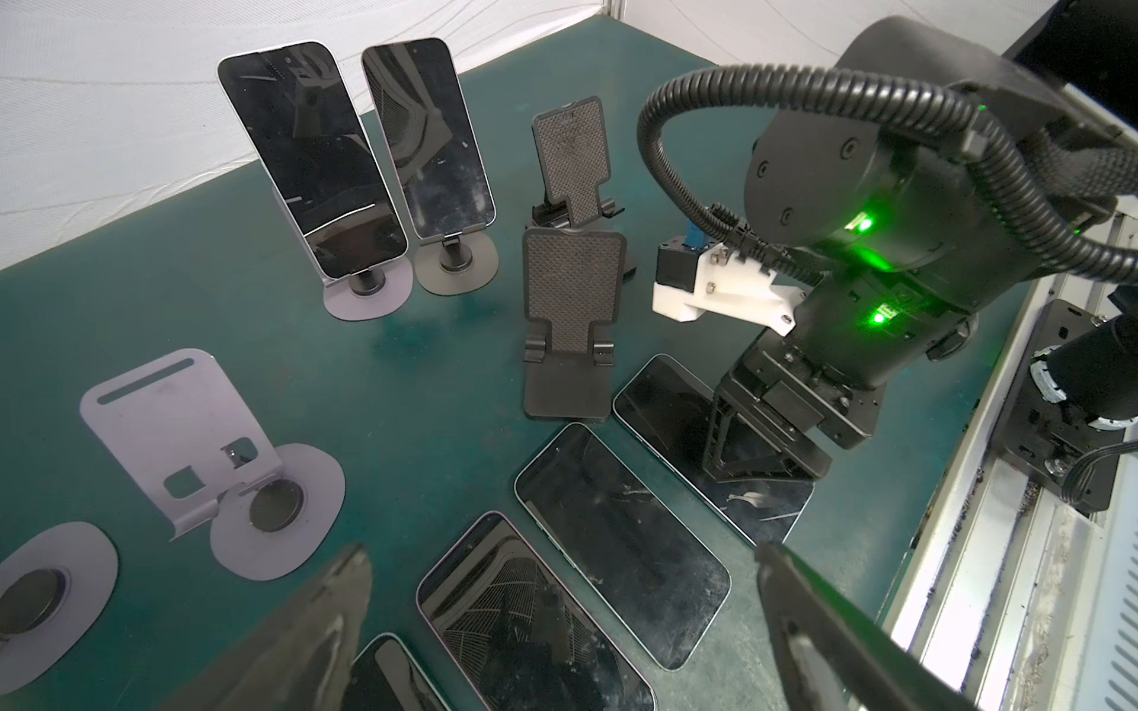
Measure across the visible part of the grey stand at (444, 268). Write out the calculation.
Real span ≈ 8.2 cm
Endpoints: (416, 276), (497, 254)
Span in the image = √((497 − 416)² + (276 − 254)²) = 84 px
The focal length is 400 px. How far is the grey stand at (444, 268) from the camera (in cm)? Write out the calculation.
Depth = focal length × real span ÷ span in the image = 400 × 8.2 ÷ 84 = 39.0 cm
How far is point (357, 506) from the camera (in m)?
0.284
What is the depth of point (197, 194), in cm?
45.4
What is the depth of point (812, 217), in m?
0.125
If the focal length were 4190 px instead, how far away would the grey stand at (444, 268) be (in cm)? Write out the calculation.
Depth = focal length × real span ÷ span in the image = 4190 × 8.2 ÷ 84 = 409.0 cm
